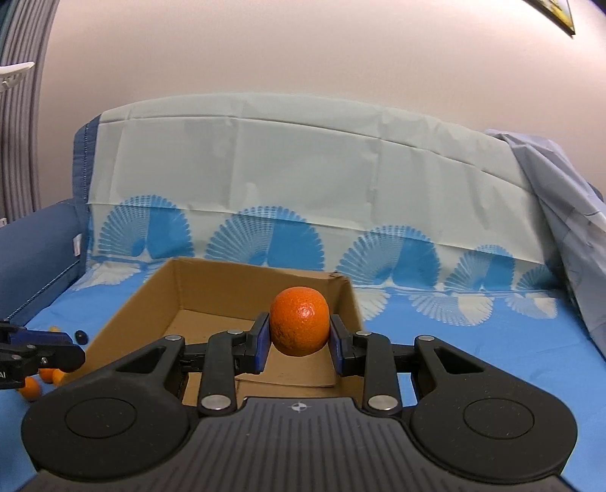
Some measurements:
Would getting the small orange located at <299, 316> to the cardboard box located at <194, 298> involve moving it closer to the camera or farther from the camera?
farther

Which direction, right or left, gets the cardboard box located at <194, 298> over to the small orange located at <299, 316>?
right

Is the gripper opening of 38 millimeters wide enough to fit around the small orange located at <299, 316>? Return a boolean.
True

